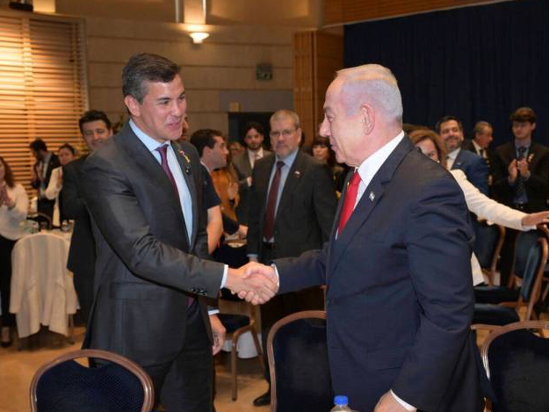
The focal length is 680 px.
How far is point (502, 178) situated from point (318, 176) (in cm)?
380

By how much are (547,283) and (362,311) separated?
4.79 m

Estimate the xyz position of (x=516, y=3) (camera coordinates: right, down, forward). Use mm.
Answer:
(3981, -3332, 11195)

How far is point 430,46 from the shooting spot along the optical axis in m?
12.2

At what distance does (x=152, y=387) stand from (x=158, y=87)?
3.42 feet

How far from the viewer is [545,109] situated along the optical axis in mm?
11236

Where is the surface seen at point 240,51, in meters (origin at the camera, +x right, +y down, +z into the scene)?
(-0.64, -2.88, 12.66)

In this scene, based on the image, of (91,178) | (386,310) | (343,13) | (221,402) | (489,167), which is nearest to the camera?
(386,310)

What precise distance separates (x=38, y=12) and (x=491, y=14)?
7.31 meters

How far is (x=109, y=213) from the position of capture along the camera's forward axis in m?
2.37

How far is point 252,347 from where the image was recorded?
214 inches

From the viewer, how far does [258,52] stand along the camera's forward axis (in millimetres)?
12820

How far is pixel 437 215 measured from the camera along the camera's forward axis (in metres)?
1.80

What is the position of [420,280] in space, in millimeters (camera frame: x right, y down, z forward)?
(385, 197, 1799)

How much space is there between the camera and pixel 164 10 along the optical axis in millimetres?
11021

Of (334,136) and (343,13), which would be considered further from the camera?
(343,13)

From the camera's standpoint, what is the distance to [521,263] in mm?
4825

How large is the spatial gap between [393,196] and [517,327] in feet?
2.84

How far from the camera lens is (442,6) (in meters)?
11.7

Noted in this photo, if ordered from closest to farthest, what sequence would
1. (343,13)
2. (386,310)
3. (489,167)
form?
(386,310) < (489,167) < (343,13)

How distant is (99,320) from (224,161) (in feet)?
10.0

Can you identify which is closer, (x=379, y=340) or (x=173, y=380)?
(x=379, y=340)

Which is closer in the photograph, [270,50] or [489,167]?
[489,167]
